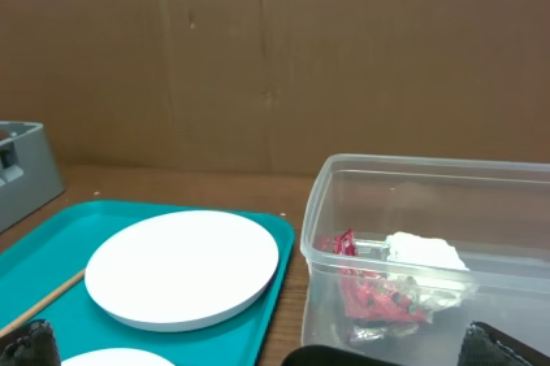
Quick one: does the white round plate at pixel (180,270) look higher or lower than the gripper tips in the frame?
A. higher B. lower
A. higher

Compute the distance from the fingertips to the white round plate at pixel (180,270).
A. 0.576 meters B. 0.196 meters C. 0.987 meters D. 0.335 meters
D. 0.335 meters

